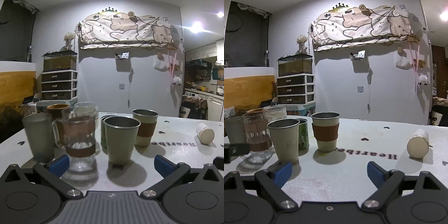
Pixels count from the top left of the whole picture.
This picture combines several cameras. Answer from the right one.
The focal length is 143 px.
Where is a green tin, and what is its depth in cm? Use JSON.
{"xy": [303, 137], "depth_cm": 42.7}
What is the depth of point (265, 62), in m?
1.507
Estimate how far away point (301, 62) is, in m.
1.208
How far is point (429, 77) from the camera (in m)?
0.971
